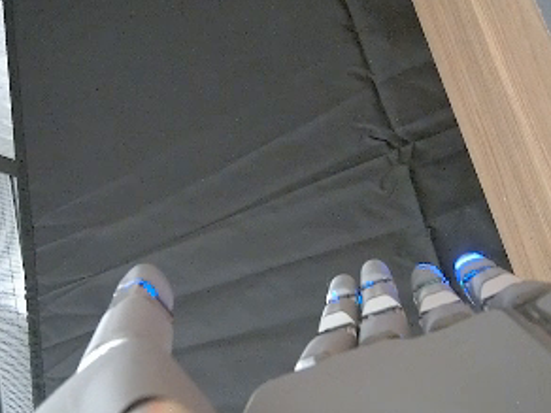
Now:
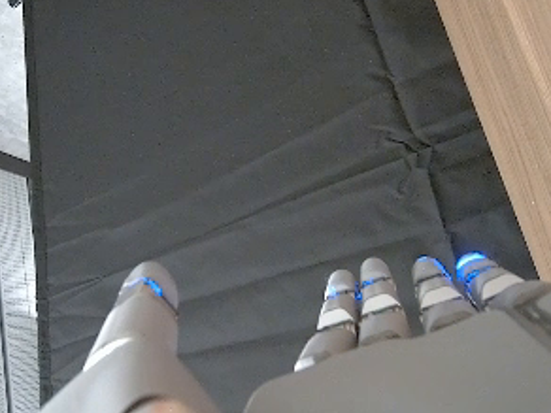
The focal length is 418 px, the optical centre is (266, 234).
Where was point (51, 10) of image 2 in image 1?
[33, 6]
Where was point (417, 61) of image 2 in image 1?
[398, 60]
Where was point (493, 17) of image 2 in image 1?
[466, 25]
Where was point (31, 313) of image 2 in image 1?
[20, 310]
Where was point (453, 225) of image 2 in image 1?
[433, 219]
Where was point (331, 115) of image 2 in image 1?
[315, 114]
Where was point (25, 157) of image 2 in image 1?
[9, 155]
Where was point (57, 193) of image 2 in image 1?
[44, 192]
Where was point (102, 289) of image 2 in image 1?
[94, 287]
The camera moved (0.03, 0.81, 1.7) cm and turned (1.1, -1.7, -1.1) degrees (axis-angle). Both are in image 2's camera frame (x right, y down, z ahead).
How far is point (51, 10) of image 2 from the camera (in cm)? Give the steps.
In image 1: (33, 6)
Lens distortion: small, but non-square pixels can throw off triangulation
Estimated depth ~ 103.3 cm
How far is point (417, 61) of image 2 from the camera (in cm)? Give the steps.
In image 1: (398, 60)
Lens distortion: small, but non-square pixels can throw off triangulation
Estimated depth ~ 62.0 cm
